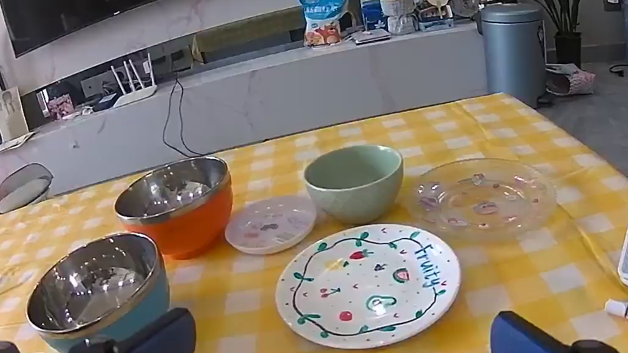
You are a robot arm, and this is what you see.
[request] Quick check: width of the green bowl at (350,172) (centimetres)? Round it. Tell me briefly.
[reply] The green bowl at (350,172) is roughly 8 centimetres across.
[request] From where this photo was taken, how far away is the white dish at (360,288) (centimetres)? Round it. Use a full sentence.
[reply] The white dish at (360,288) is at a depth of 34 centimetres.
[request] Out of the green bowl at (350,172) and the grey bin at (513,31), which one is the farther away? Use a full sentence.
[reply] Out of the green bowl at (350,172) and the grey bin at (513,31), the one further from the camera is the grey bin.
